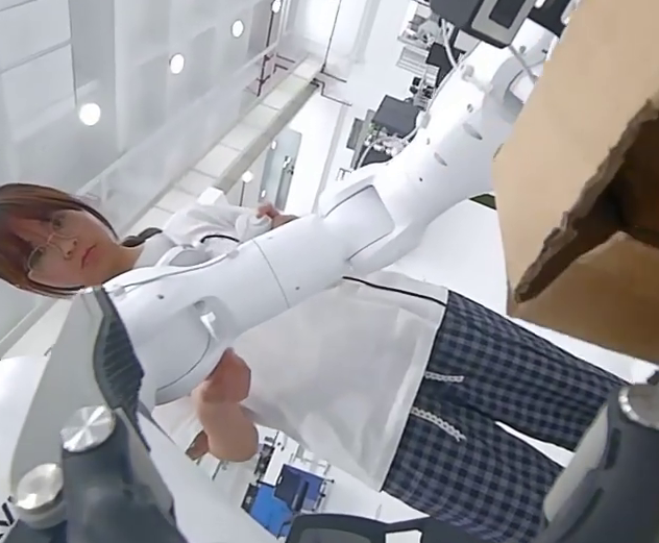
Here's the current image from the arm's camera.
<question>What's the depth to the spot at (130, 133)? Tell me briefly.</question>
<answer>The spot at (130, 133) has a depth from the camera of 200.1 in.</answer>
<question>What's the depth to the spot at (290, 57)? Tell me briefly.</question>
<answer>The spot at (290, 57) has a depth from the camera of 256.0 in.</answer>
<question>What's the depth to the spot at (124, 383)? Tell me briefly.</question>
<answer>The spot at (124, 383) has a depth from the camera of 4.2 in.</answer>
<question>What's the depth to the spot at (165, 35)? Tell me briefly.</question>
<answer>The spot at (165, 35) has a depth from the camera of 192.6 in.</answer>
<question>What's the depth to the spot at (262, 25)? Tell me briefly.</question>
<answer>The spot at (262, 25) has a depth from the camera of 244.6 in.</answer>
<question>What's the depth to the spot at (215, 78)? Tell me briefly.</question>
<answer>The spot at (215, 78) has a depth from the camera of 232.2 in.</answer>
